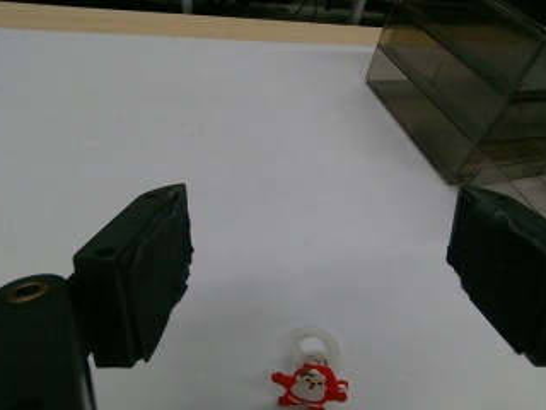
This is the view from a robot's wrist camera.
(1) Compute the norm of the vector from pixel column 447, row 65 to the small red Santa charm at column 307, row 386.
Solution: 21.5 centimeters
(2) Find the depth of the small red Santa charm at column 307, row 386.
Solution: 13.8 centimeters
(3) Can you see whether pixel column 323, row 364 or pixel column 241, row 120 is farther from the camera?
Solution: pixel column 241, row 120
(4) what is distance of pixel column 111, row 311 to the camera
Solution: 7.1 centimeters
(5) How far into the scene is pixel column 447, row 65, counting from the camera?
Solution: 23.8 centimeters
